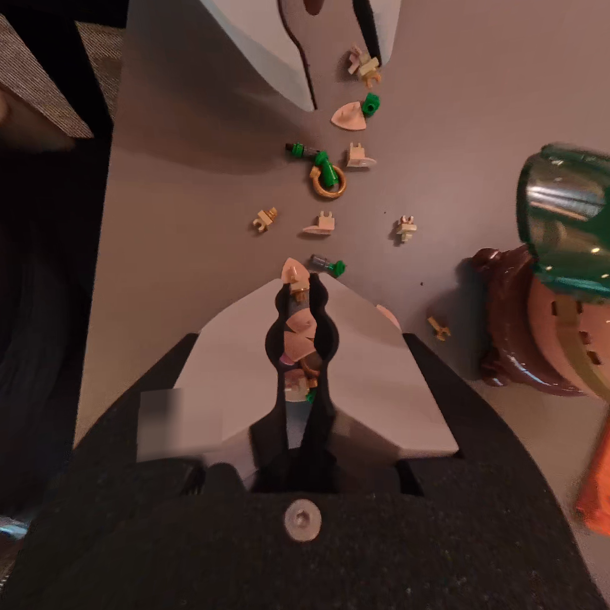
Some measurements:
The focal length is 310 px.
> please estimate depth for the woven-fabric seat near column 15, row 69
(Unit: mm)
roughly 842 mm
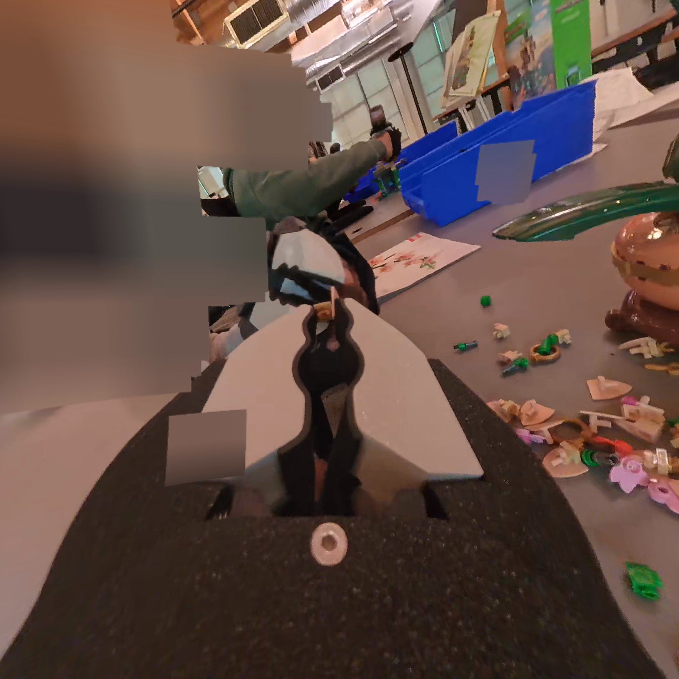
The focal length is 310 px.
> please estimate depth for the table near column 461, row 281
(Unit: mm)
roughly 373 mm
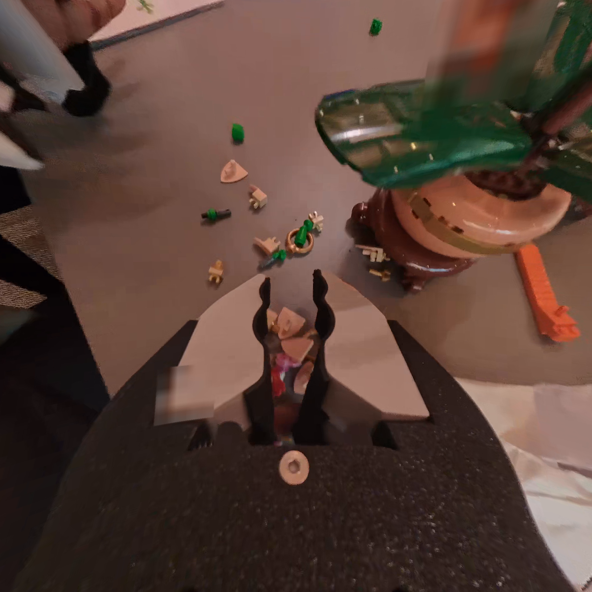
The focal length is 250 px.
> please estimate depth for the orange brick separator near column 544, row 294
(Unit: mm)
roughly 176 mm
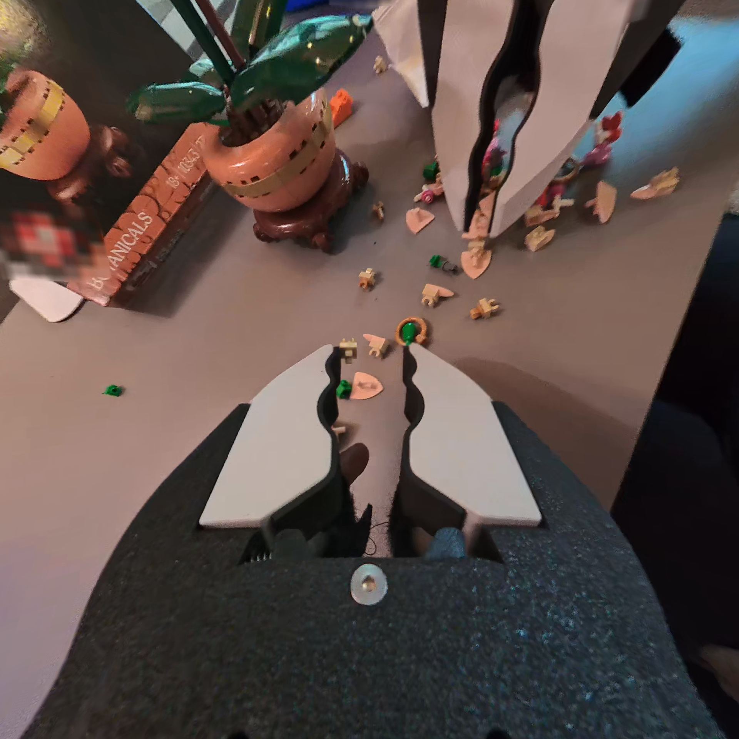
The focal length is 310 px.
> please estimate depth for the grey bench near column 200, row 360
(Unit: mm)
roughly 231 mm
